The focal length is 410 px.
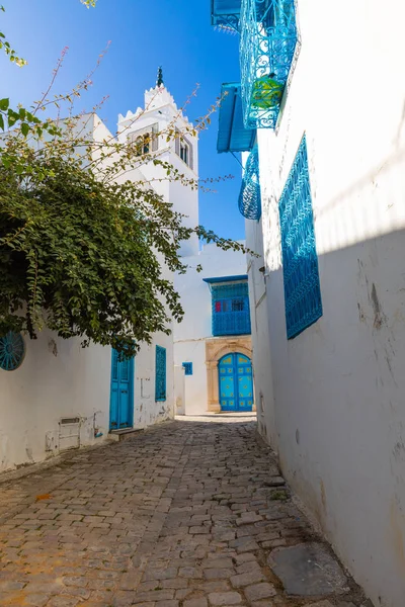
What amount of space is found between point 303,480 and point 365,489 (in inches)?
64.0

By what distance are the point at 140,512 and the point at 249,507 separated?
1028 mm

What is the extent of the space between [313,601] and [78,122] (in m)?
7.83

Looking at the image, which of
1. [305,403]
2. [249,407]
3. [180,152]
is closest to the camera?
[305,403]

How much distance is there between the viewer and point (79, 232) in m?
4.70

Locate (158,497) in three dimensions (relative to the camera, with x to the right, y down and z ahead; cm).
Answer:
(-47, 206, 436)

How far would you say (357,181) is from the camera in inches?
84.9

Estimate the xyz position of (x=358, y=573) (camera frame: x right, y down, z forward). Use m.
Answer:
(0.84, 1.45, 2.21)

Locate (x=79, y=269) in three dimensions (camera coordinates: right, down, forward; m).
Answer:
(-1.33, -0.37, 4.44)

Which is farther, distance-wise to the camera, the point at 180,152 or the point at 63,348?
the point at 180,152

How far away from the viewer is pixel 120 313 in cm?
523

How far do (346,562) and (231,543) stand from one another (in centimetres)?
94

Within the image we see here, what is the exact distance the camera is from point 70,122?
5574 millimetres

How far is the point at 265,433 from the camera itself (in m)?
7.55

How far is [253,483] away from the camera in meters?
4.68

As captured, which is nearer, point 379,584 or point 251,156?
point 379,584

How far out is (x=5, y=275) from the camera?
4637 millimetres

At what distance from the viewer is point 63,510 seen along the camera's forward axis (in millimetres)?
3877

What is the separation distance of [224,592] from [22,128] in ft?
9.80

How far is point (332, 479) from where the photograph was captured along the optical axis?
2740mm

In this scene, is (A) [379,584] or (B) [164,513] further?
(B) [164,513]

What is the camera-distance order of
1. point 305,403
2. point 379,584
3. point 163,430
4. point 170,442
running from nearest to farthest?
1. point 379,584
2. point 305,403
3. point 170,442
4. point 163,430

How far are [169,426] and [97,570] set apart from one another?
8047mm
